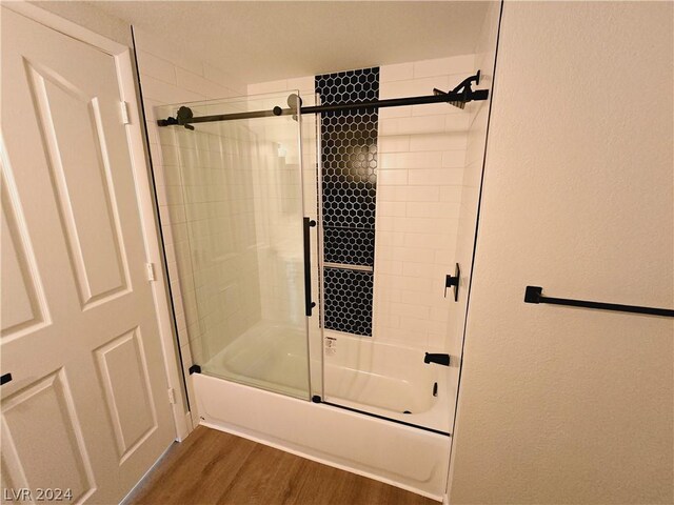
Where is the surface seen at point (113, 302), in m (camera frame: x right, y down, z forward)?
(-1.03, 0.23, 1.23)

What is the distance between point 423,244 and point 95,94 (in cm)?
187

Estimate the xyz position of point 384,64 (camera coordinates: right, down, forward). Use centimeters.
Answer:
(30, -118, 168)

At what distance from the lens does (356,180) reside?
6.24ft

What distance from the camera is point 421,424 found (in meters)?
1.31

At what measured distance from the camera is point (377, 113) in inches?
69.4

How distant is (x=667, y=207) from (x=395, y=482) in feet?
5.32

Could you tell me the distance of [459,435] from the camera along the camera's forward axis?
1.10m

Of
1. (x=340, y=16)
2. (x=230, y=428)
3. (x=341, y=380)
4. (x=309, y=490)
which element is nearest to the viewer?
(x=340, y=16)

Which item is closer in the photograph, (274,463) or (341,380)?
(274,463)

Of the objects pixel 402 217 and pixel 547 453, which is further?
pixel 402 217

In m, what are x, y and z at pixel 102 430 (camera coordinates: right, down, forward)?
(-1.06, 0.80, 1.21)

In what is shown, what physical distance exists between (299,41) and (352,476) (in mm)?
2316

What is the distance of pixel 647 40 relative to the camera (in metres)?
0.69

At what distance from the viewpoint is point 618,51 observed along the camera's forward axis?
28.0 inches

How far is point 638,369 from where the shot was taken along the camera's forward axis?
871mm

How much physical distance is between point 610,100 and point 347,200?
4.57 feet

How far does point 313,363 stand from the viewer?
1.50 meters

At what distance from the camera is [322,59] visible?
5.22ft

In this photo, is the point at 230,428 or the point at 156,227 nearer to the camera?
the point at 156,227

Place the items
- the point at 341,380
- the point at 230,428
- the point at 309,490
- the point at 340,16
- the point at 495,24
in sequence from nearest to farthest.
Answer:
1. the point at 495,24
2. the point at 340,16
3. the point at 309,490
4. the point at 230,428
5. the point at 341,380

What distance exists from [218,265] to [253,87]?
137 cm

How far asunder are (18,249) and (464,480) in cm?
192
